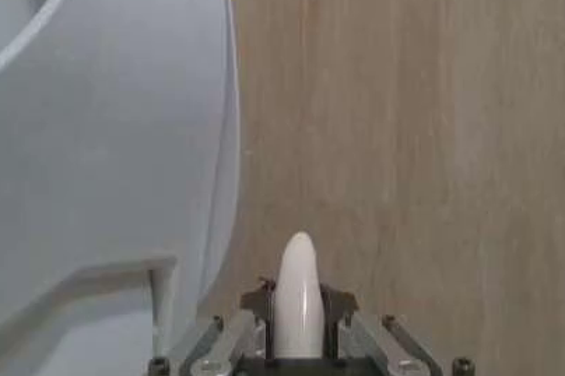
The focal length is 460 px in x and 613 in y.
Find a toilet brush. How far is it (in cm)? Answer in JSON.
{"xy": [299, 291], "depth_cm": 18.4}
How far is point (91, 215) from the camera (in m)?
0.195
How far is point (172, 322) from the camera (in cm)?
24.7
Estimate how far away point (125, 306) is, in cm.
23.0
